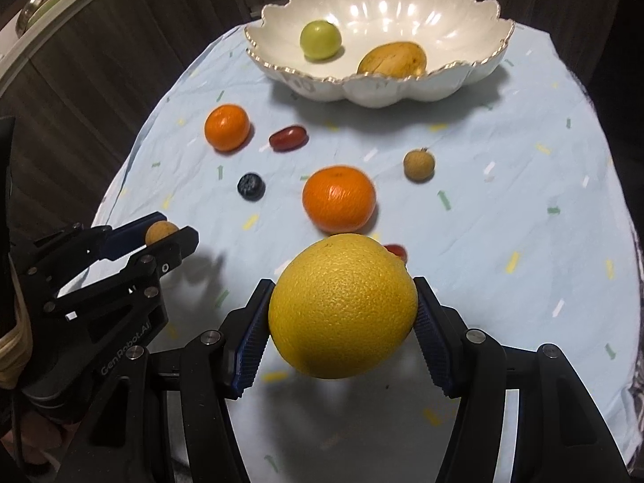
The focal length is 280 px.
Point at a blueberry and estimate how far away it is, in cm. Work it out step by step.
Pixel: (249, 186)
Edge pixels: (242, 196), (261, 177)
Size in the image = √((261 − 242)² + (196 − 177)²) = 27 px
Physical size ≈ 2.1 cm
Depth = focal length × physical size / size in the image = 280 × 2.1 / 27 = 21.8 cm
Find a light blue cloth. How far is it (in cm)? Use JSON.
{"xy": [524, 241], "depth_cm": 16.0}
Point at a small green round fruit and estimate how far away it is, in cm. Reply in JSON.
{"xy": [321, 39], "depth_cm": 25.4}
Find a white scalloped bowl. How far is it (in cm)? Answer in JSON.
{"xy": [462, 35], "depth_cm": 25.5}
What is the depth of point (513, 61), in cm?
24.7
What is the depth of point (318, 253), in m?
0.094
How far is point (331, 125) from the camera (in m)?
0.237
